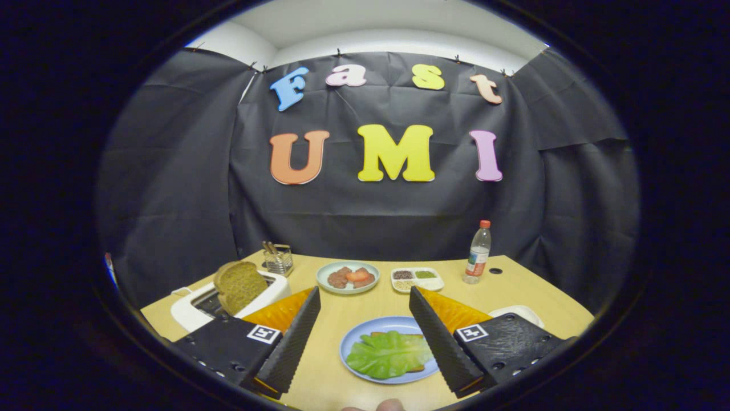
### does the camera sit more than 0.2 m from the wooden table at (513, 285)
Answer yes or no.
Yes

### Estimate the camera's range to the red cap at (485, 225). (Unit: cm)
Roughly 46 cm

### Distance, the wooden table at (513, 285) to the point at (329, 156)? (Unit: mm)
Roughly 966 mm

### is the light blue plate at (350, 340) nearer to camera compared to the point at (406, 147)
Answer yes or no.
Yes

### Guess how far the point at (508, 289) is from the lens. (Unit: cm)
Roughly 39 cm

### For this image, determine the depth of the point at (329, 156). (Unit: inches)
Roughly 32 in

